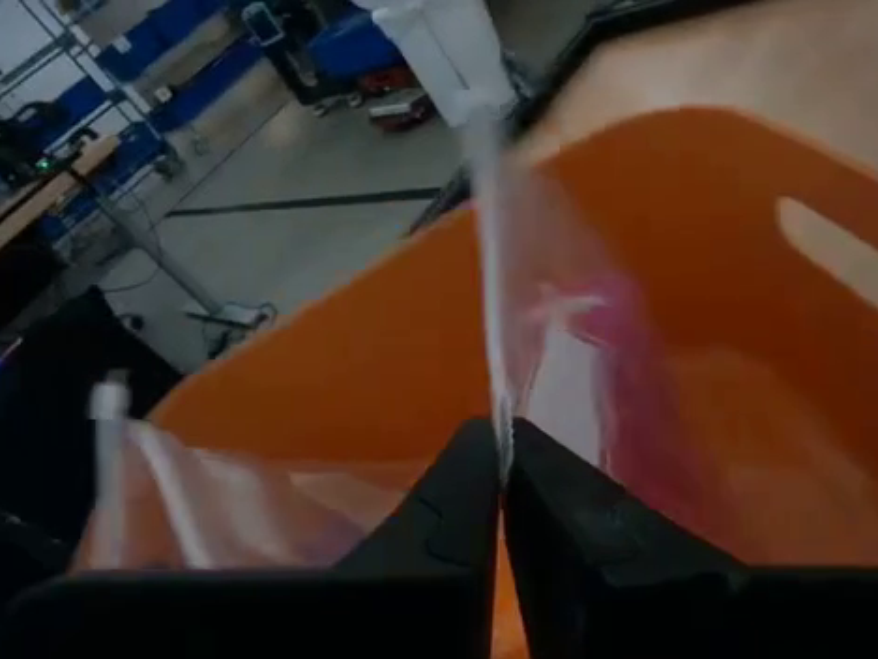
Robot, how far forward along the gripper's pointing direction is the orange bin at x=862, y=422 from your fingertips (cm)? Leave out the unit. 8.7
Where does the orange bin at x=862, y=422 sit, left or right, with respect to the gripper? right
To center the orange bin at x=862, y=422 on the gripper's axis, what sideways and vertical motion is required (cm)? right by 13.2, down by 4.0
